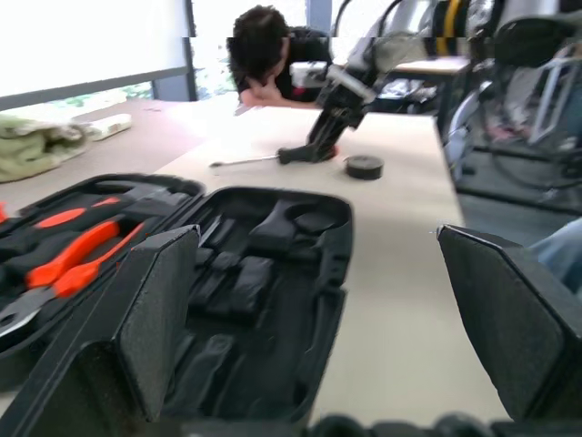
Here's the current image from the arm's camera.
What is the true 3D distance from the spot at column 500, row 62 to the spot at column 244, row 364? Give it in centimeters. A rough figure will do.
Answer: about 37 centimeters
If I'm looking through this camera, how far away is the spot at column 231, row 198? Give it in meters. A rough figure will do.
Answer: about 0.35 meters
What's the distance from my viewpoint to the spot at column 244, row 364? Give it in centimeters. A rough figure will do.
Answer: about 20 centimeters
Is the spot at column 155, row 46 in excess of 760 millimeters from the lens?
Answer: yes
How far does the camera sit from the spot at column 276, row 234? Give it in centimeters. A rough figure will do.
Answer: about 29 centimeters
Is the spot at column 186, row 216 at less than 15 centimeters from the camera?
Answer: no
